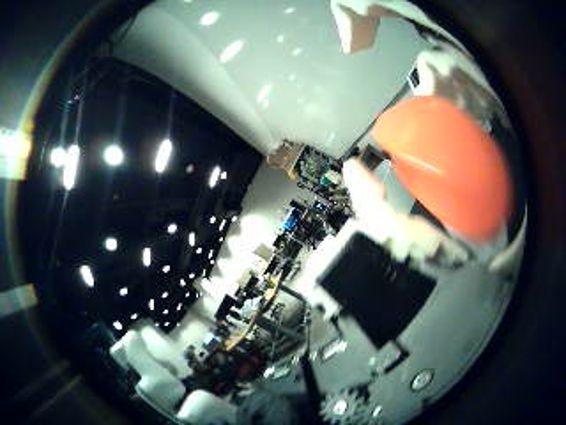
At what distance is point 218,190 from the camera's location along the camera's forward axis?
4993 mm

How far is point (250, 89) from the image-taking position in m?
1.08

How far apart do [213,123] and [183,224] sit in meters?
3.43

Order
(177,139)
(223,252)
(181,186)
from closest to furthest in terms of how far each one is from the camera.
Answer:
(177,139), (181,186), (223,252)

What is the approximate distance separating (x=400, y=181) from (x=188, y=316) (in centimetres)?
992.2

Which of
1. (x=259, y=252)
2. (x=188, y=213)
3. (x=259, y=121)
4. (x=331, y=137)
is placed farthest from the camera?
(x=259, y=252)

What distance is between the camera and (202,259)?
5.89 metres

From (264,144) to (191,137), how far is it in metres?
2.05

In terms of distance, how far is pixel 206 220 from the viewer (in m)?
5.11

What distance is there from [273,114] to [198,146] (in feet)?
9.81

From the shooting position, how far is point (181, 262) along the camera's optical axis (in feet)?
14.20

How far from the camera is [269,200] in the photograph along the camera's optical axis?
6208 mm

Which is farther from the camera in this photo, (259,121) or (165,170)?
(165,170)

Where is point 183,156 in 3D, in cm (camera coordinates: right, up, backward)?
(-267.1, 145.9, -301.2)

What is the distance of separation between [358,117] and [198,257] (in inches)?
284.02

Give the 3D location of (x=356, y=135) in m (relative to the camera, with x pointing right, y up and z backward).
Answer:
(0.652, 0.642, -0.968)

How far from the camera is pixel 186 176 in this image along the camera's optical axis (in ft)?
11.24

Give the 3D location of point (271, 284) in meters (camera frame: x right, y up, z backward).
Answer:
(-0.168, -1.360, -2.269)

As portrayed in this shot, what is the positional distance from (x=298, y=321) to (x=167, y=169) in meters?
4.53

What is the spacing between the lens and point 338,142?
4.209ft

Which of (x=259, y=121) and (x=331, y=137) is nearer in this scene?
(x=331, y=137)

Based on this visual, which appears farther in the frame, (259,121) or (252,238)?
(252,238)

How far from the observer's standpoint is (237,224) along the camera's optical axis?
6.55 m
